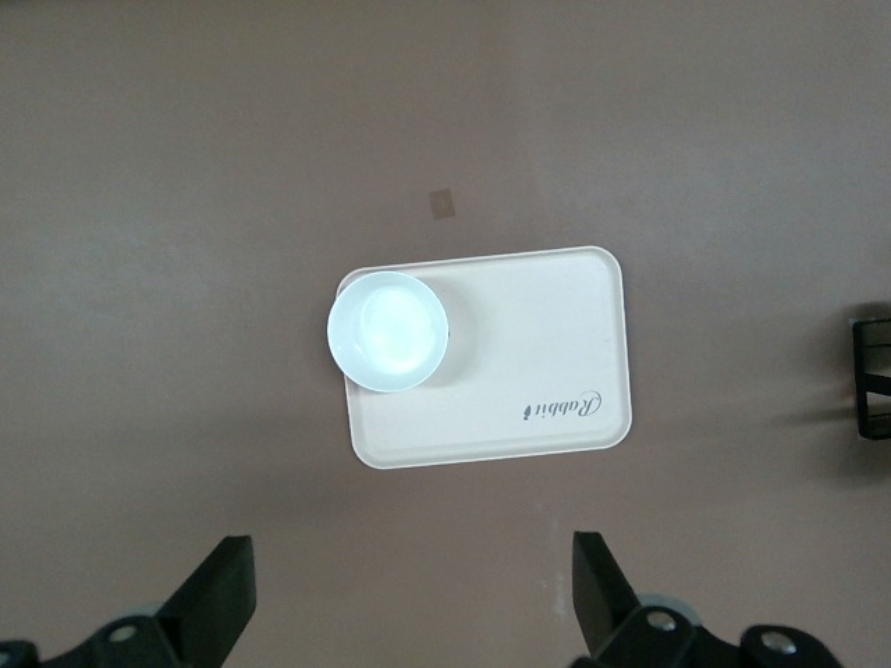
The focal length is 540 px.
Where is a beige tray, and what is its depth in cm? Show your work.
Location: (545, 361)
Opposite edges: (476, 258), (495, 458)
Apparent size = sqrt((495 - 476)^2 + (458 - 258)^2) = 201 px
Physical size ≈ 21.9 cm
Distance from the camera = focal length * physical size / apparent size = 540 * 21.9 / 201 = 58.8 cm
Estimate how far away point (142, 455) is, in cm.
59.9
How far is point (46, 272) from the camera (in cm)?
58.5
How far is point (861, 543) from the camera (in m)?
0.600
